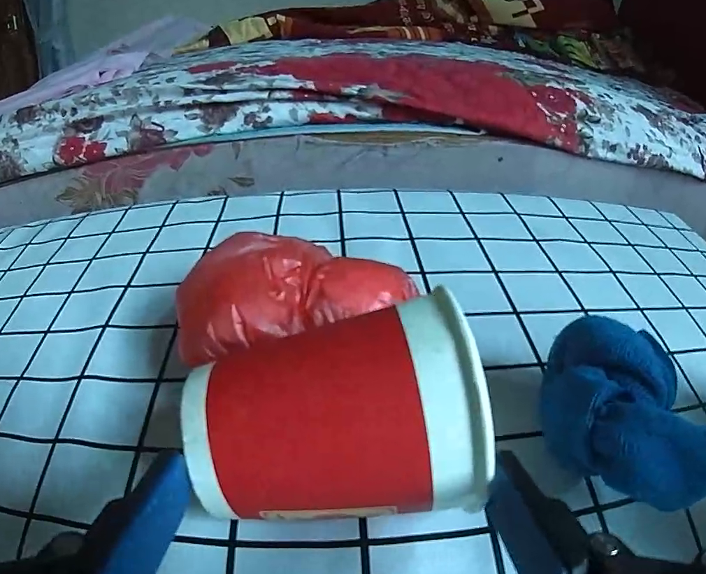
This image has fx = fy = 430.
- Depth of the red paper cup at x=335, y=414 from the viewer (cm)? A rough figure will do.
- ~10 centimetres
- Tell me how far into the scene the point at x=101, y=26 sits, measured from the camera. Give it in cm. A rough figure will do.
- ~133 centimetres
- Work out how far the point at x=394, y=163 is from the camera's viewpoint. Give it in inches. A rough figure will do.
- ~15 inches
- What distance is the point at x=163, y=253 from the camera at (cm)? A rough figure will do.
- ~27 centimetres
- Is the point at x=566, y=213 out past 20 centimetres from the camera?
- yes
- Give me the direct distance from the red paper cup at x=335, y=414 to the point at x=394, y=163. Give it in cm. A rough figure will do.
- ~32 centimetres
